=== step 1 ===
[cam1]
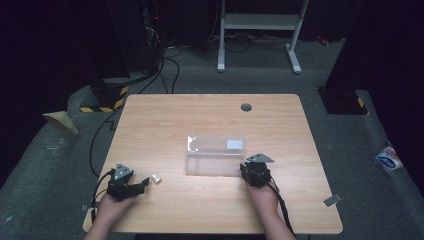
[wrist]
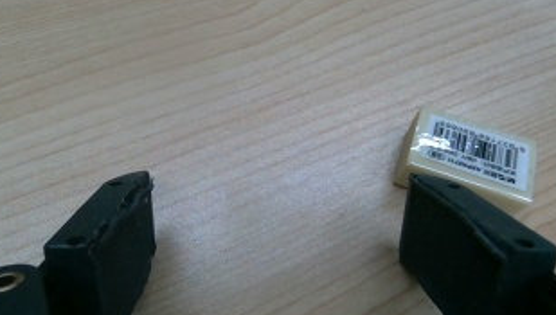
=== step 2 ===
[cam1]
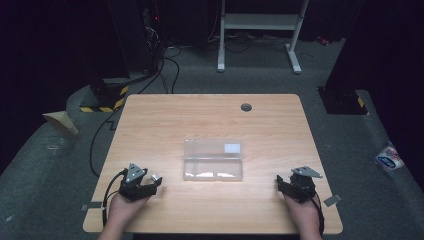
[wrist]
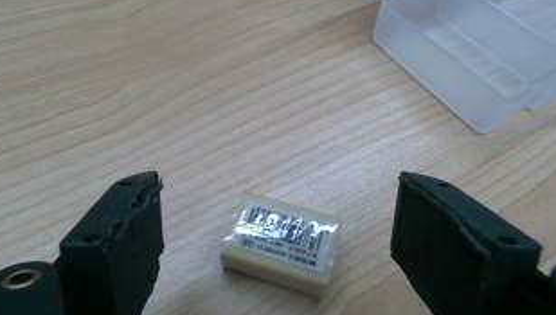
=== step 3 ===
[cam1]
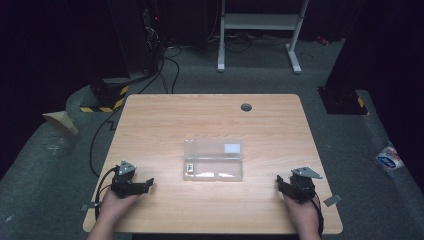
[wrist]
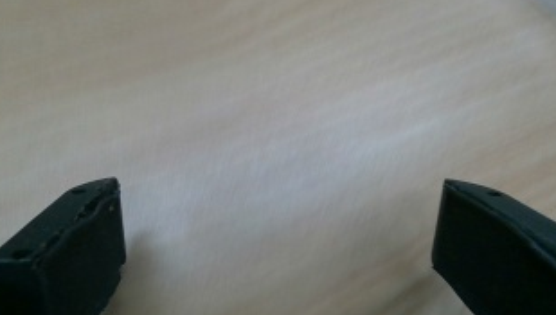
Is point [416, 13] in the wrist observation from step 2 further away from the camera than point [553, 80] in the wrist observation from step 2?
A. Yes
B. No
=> A
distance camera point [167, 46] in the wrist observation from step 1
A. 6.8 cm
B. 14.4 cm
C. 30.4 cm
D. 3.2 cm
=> B
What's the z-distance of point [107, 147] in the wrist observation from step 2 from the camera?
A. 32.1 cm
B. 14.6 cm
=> B
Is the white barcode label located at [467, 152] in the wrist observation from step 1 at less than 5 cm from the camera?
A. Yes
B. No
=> B
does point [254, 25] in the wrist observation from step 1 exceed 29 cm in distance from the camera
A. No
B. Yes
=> A
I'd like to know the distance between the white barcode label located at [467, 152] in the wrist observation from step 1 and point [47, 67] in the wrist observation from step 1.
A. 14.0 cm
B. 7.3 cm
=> A
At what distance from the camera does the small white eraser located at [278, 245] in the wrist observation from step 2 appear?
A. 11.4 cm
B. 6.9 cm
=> A
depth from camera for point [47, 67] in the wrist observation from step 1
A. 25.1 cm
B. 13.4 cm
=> B
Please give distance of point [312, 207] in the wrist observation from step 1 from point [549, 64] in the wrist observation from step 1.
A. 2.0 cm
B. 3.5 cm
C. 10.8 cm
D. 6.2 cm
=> C
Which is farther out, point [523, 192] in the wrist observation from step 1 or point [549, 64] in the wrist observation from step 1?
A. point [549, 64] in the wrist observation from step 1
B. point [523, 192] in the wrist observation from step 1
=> A
